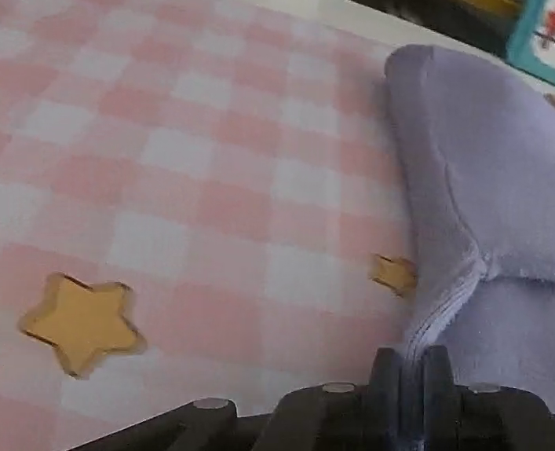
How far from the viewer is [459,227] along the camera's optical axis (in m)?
0.20

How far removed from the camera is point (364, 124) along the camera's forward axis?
0.940ft

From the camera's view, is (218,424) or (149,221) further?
(149,221)

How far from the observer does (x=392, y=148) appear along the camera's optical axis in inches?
10.87

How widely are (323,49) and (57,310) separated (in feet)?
0.78

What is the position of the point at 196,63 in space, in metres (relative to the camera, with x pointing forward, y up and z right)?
(0.288, 0.080, -0.043)

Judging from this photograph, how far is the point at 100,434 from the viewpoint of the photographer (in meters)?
0.14

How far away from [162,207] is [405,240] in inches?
3.71

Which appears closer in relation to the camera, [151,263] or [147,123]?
[151,263]

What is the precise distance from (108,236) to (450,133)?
6.20 inches

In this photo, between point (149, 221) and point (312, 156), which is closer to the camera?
point (149, 221)

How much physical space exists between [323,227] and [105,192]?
3.21 inches

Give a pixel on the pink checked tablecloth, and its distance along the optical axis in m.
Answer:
(48, 148), 0.211 m

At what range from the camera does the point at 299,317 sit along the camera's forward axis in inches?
7.25

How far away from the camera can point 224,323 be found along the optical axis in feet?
0.57

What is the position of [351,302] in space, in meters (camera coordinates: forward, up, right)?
(0.193, -0.025, 0.024)

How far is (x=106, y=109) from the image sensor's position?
0.24 metres

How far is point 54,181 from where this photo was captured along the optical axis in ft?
0.65
